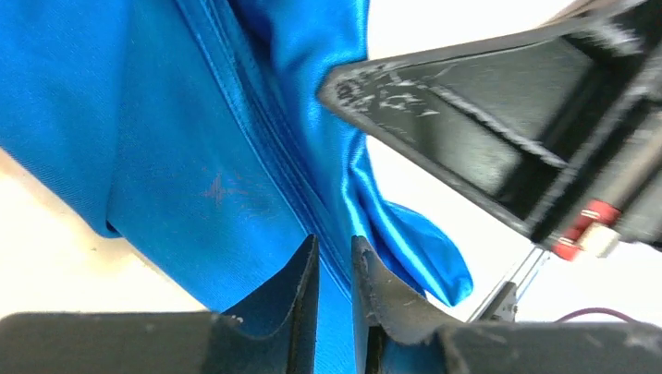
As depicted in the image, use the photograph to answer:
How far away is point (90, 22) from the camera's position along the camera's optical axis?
12.5 centimetres

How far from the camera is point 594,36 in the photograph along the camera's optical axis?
0.380 feet

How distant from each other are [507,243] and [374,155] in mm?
327

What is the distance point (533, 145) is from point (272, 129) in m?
0.10

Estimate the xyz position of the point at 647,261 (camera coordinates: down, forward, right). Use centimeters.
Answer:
(11.5, 60.0, 48.8)

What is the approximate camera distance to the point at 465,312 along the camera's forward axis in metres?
0.43

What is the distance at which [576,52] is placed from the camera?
123 millimetres

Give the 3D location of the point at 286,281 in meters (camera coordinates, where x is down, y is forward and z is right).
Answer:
(0.024, 0.099, -0.011)

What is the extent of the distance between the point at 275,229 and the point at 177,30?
0.09 metres

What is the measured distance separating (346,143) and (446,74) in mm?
49

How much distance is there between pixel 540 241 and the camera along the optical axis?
0.12m

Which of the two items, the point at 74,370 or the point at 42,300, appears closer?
the point at 74,370

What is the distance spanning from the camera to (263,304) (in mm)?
84

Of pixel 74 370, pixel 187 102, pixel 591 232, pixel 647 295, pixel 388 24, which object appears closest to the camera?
pixel 74 370

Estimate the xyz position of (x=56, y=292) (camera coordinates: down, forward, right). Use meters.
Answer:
(0.035, 0.131, -0.091)

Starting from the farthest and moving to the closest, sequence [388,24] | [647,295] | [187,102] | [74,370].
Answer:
[647,295] → [388,24] → [187,102] → [74,370]

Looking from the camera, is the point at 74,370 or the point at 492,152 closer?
the point at 74,370

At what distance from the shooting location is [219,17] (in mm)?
149

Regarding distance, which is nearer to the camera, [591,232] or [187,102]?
[591,232]

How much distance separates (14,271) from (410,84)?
13.7cm

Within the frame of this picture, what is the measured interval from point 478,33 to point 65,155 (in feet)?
1.13

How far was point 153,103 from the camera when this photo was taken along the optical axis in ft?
0.47

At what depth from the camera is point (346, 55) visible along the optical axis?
0.442 ft
